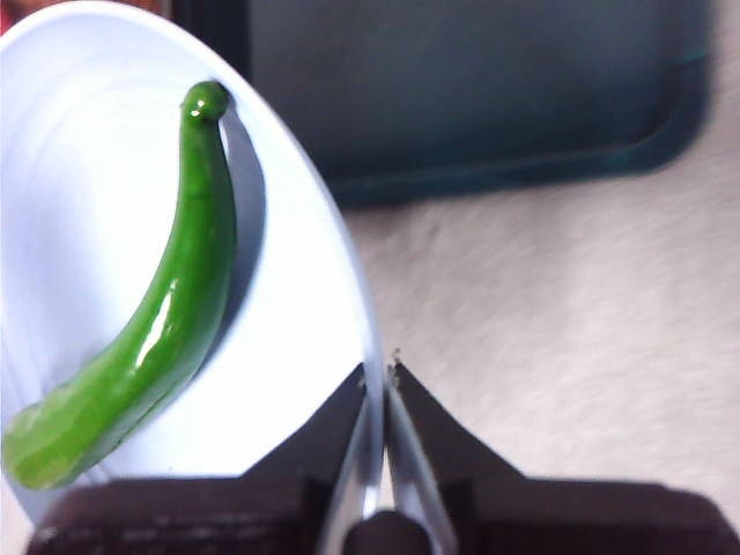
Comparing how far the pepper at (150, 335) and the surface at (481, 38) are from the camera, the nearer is the pepper at (150, 335).
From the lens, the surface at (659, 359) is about one hundred ninety-nine millimetres away.
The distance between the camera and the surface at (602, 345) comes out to two hundred eight millimetres.
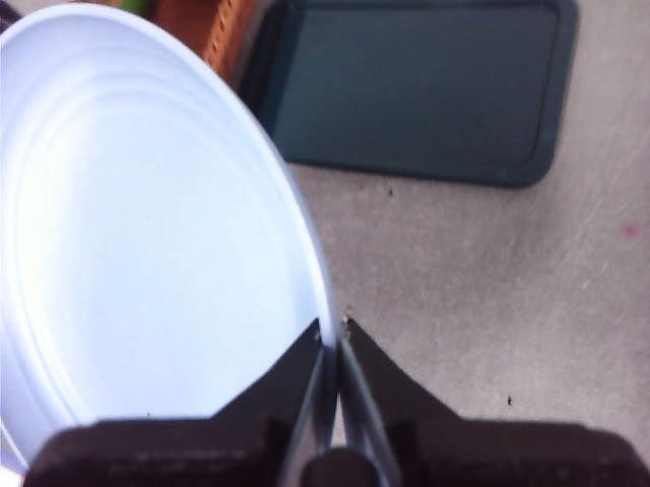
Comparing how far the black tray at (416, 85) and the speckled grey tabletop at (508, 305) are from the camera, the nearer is the speckled grey tabletop.
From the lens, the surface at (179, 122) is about one hundred forty-six millimetres away.
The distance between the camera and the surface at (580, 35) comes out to three hundred forty-two millimetres.
